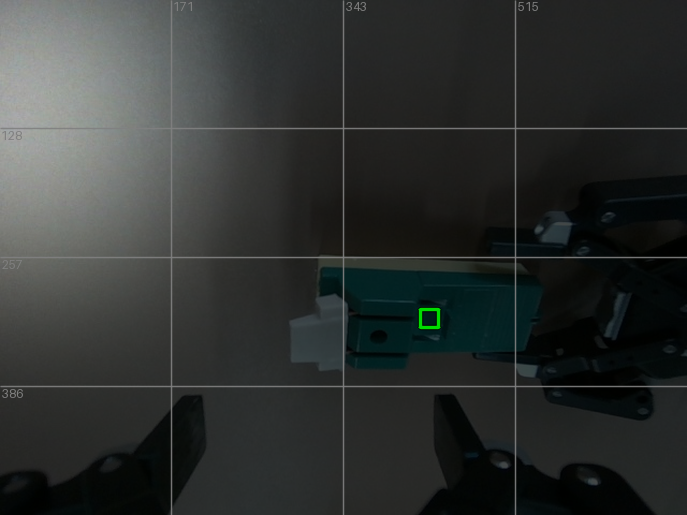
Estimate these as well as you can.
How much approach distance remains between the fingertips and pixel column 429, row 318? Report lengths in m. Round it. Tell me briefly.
Roughly 0.05 m.
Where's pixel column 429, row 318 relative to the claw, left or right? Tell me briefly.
right
